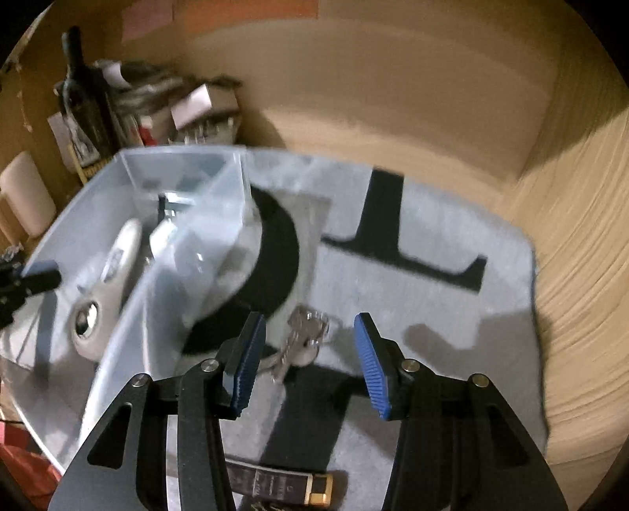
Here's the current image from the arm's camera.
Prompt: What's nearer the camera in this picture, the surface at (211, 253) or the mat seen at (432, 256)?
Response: The surface at (211, 253) is nearer.

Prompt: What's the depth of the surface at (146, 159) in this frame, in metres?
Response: That's 0.193 metres.

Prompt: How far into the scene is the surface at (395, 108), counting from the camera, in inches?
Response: I'd estimate 10.0 inches.

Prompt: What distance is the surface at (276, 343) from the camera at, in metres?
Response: The camera is 0.163 metres from the surface at (276, 343).

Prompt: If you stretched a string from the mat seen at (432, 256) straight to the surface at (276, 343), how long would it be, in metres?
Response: The distance is about 0.165 metres.

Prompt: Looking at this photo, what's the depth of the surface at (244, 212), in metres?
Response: The surface at (244, 212) sits about 0.222 metres away.

